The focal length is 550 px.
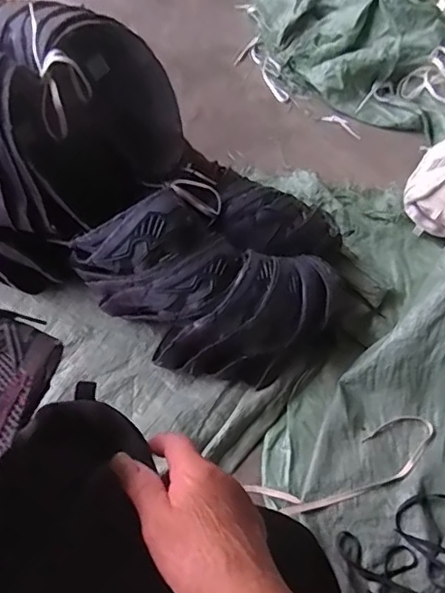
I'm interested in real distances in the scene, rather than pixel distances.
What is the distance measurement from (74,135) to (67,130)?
32mm

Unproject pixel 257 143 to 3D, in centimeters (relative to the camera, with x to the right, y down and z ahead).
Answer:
(7.5, -32.9, 120.5)

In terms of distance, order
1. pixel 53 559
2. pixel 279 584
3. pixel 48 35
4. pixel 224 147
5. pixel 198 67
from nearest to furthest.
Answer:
pixel 279 584
pixel 53 559
pixel 48 35
pixel 224 147
pixel 198 67

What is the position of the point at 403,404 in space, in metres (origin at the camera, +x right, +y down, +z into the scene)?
(0.288, 0.174, 0.866)

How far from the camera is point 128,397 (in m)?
0.851

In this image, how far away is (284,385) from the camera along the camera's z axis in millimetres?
860

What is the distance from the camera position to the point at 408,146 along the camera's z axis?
1218mm

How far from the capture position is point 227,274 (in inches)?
31.42

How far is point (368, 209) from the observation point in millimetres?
1098

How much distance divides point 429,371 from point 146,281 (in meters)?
0.459

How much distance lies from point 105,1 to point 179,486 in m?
1.377

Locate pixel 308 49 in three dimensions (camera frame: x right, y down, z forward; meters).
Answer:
(0.197, -0.564, 1.299)

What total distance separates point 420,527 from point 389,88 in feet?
3.144

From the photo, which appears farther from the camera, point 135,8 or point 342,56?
point 135,8

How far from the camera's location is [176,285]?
2.546 feet

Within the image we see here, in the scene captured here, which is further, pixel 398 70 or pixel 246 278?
pixel 398 70

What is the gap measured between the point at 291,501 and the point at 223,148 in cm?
73.5

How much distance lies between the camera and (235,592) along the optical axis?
0.880 feet

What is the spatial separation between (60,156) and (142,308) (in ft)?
0.845

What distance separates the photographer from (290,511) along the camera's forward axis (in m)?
0.781

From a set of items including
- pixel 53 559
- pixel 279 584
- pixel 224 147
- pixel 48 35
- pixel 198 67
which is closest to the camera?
pixel 279 584

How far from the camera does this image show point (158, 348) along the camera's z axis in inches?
35.06

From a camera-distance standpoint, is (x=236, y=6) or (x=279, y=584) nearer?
(x=279, y=584)
